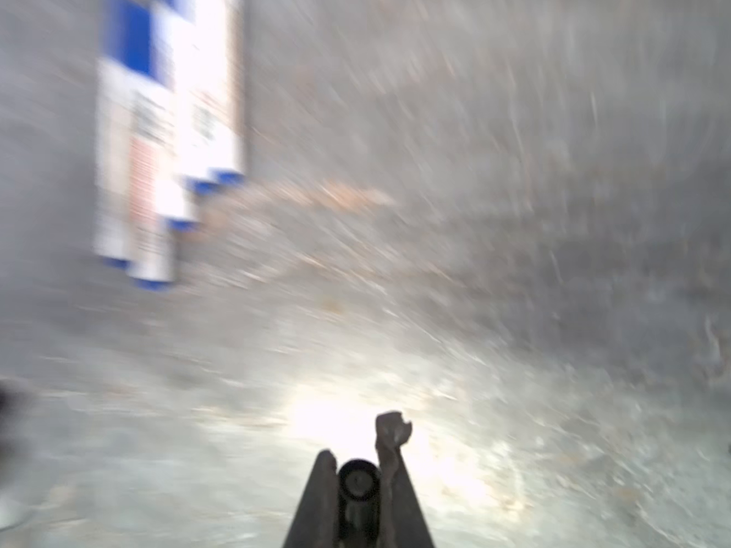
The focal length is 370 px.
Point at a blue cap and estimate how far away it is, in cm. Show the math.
Location: (138, 16)
Edges: (138, 4), (141, 74)
Size in pixels = √((141 − 138)² + (74 − 4)²) = 70 px
Physical size ≈ 3.7 cm
Depth = focal length × physical size / size in pixels = 370 × 3.7 / 70 = 19.6 cm
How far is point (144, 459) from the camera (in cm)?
21.6
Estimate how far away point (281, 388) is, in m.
0.187
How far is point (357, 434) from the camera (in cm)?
17.5
